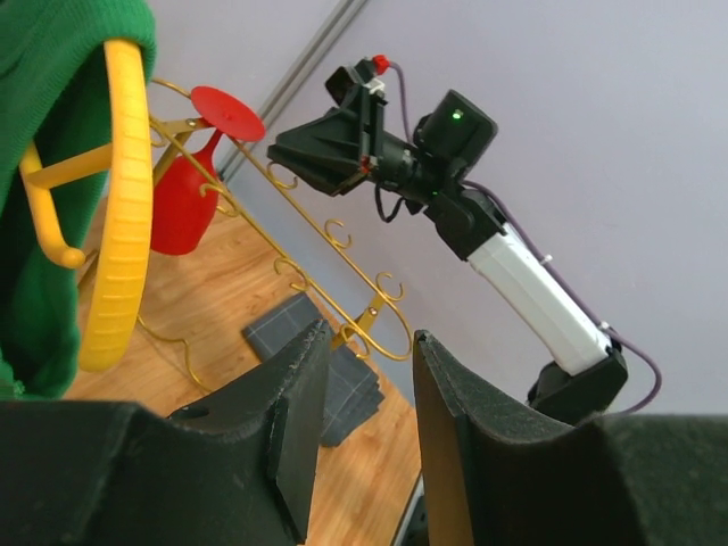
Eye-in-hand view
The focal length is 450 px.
Is the gripper currently to the right of the green light near 456,114, so that it must move left?
nope
Determine if the end effector, advanced 70 cm along its pointing direction, would still be short of the green light near 456,114.
nope
